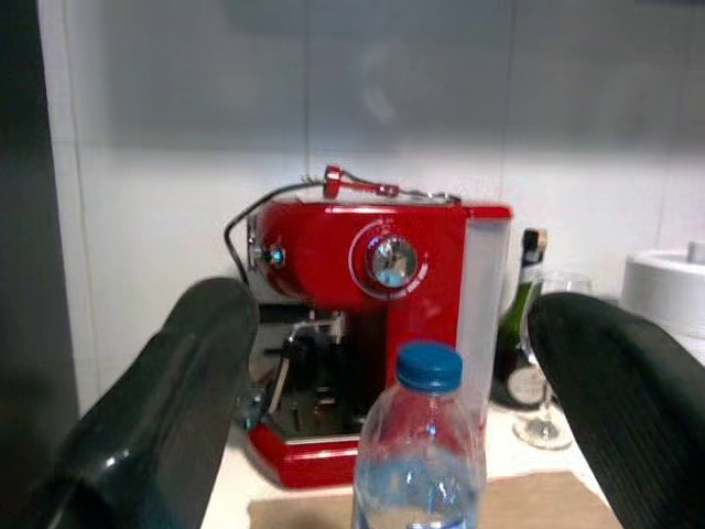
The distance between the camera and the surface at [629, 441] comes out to 6.8 cm.
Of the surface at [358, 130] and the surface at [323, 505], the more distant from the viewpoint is the surface at [358, 130].
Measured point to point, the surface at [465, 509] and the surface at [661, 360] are 15.9 cm apart.
